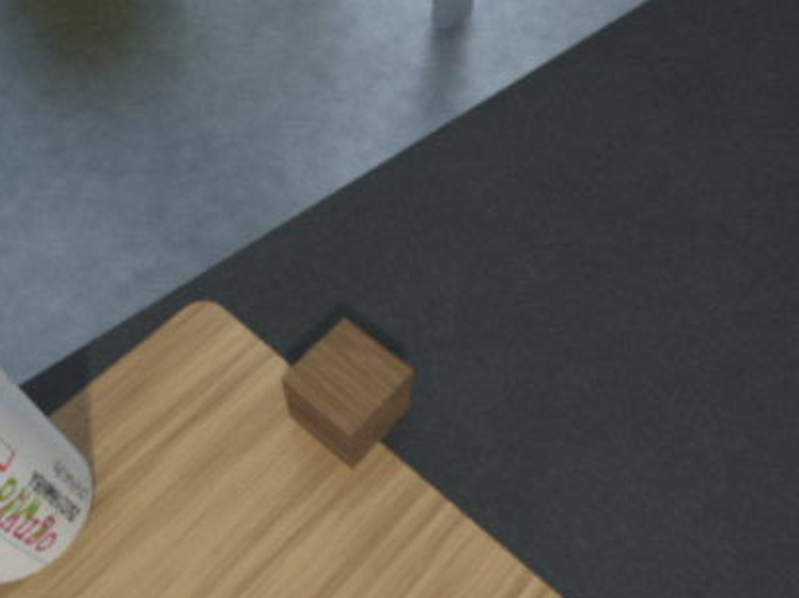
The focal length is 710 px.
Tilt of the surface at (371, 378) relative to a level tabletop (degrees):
0 deg
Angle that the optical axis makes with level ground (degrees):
57 deg
